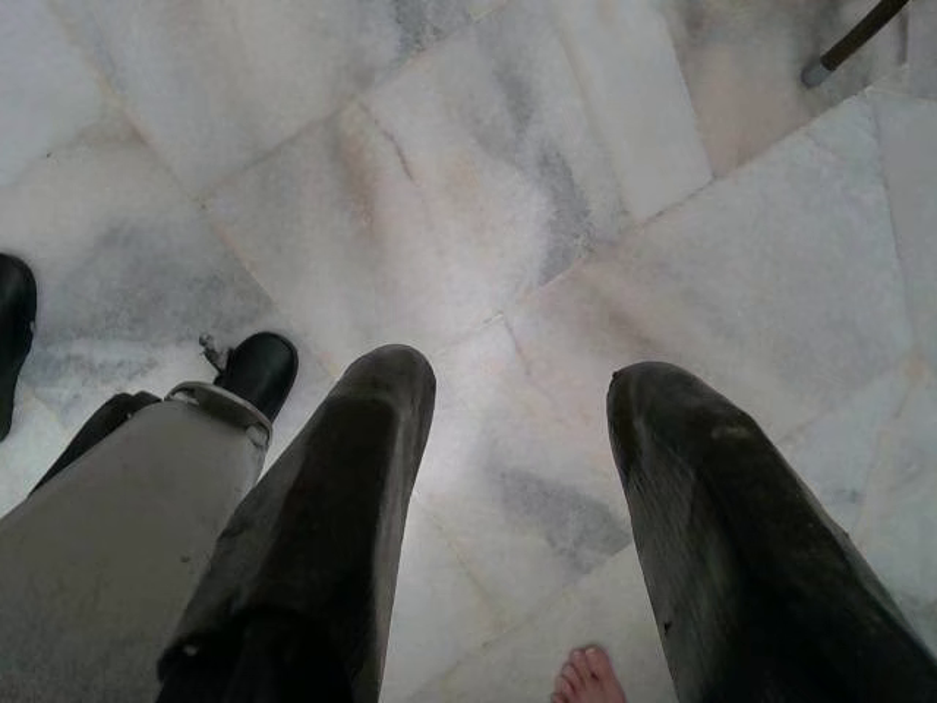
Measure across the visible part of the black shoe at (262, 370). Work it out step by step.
Physical size ≈ 7.4 cm
Edges: (229, 354), (292, 386)
Size in the image = √((292 − 229)² + (386 − 354)²) = 71 px
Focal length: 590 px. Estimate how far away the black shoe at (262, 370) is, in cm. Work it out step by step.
Distance = focal length × physical size / size in the image = 590 × 7.4 / 71 = 61.5 cm
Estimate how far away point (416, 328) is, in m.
0.666
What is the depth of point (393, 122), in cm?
63.4
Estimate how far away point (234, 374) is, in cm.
62.2
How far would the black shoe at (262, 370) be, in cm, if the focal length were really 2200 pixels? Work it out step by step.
Distance = focal length × physical size / size in the image = 2200 × 7.4 / 71 = 229.3 cm
